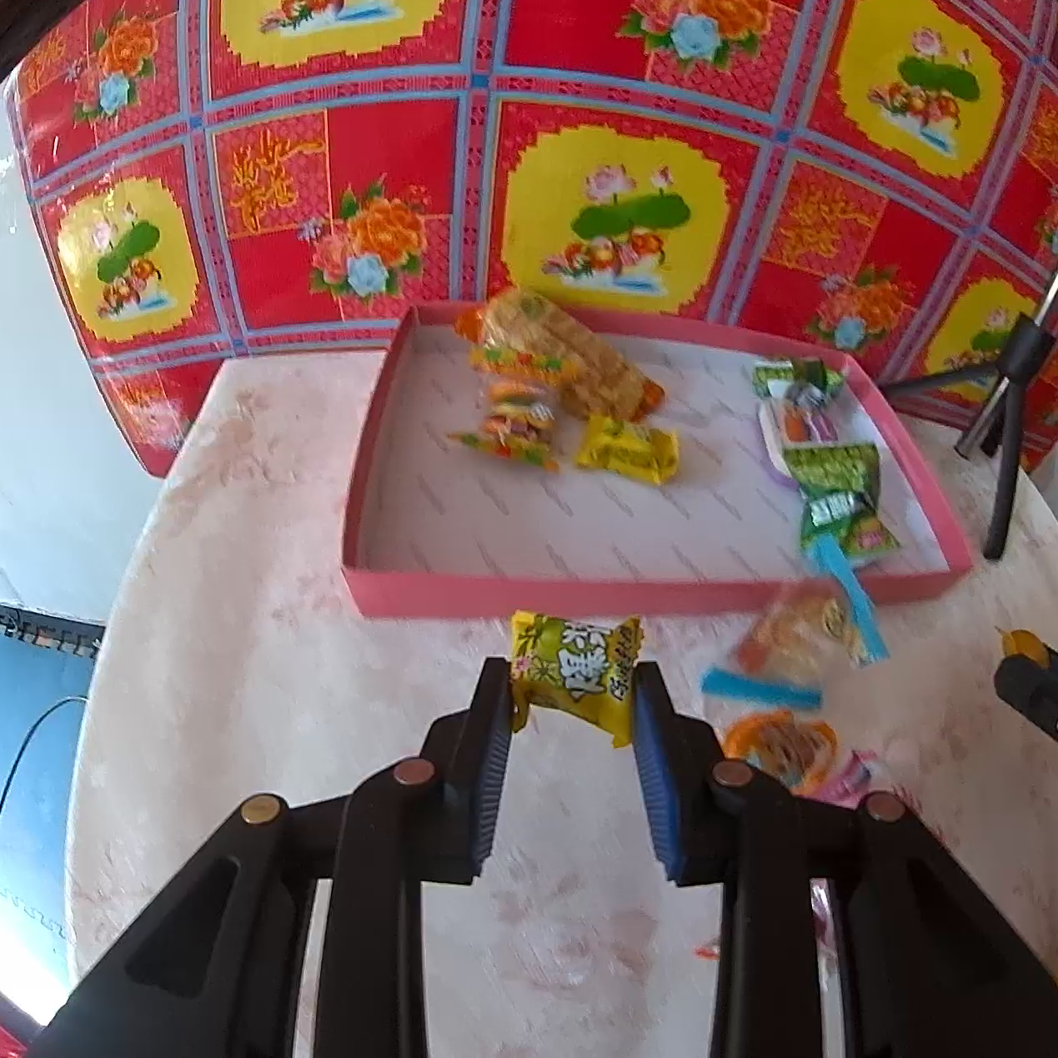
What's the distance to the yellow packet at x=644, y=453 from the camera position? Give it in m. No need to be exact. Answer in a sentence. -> The range from the camera to the yellow packet at x=644, y=453 is 0.22 meters.
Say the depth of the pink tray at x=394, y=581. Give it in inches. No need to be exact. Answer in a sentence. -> In camera coordinates, the pink tray at x=394, y=581 has a depth of 6 inches.
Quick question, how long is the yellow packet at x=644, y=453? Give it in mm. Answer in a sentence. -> Taking its longest dimension, the yellow packet at x=644, y=453 measures about 45 millimeters.
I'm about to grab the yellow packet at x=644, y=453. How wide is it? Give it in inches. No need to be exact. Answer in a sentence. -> The width across the yellow packet at x=644, y=453 works out to 1 inch.
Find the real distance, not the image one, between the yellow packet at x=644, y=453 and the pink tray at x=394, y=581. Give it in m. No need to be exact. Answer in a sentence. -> The Euclidean distance from the yellow packet at x=644, y=453 to the pink tray at x=394, y=581 measures 0.12 meters.
